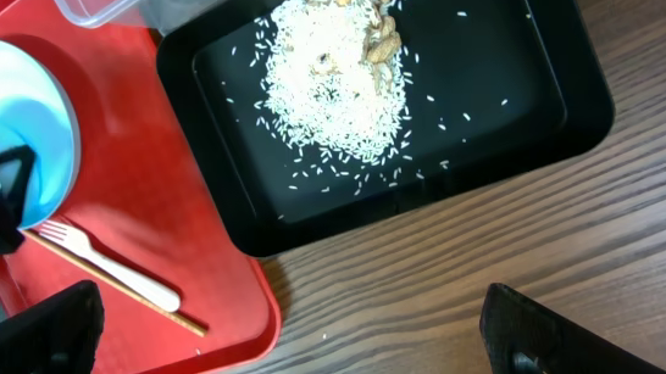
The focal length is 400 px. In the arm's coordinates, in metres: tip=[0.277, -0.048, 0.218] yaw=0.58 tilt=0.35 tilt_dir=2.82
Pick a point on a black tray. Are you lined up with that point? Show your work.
Black tray: at (510, 52)
Spot straight below the gripper: (357, 158)
Offset right in the picture ~ 0.104 m
Offset up in the picture ~ 0.080 m
Picture right, in the arm's axes = (cos(yaw), sin(yaw)) = (cos(0.58), sin(0.58)) = (0.836, 0.548)
Picture up, in the arm's axes = (-sin(yaw), cos(yaw)) = (-0.548, 0.836)
Move = offset right * picture right + offset up * picture up = 0.104 * (0.836, 0.548) + 0.080 * (-0.548, 0.836) = (0.043, 0.124) m
Target = tip + move = (0.277, -0.048) + (0.043, 0.124) = (0.320, 0.076) m
Distance to move = sqrt(0.043**2 + 0.124**2) = 0.131 m
Lined up (within 0.02 m)? 0.131 >= 0.02, so no
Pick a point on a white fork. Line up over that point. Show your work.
White fork: at (57, 232)
Spot straight below the gripper: (357, 158)
Offset right in the picture ~ -0.294 m
Offset up in the picture ~ -0.088 m
Picture right, in the arm's axes = (cos(yaw), sin(yaw)) = (cos(0.58), sin(0.58)) = (0.836, 0.548)
Picture up, in the arm's axes = (-sin(yaw), cos(yaw)) = (-0.548, 0.836)
Move = offset right * picture right + offset up * picture up = -0.294 * (0.836, 0.548) + (-0.088) * (-0.548, 0.836) = (-0.198, -0.235) m
Target = tip + move = (0.277, -0.048) + (-0.198, -0.235) = (0.079, -0.283) m
Distance to move = sqrt((-0.198)**2 + (-0.235)**2) = 0.307 m
Lined up before the move (within 0.02 m)? 0.307 >= 0.02, so no
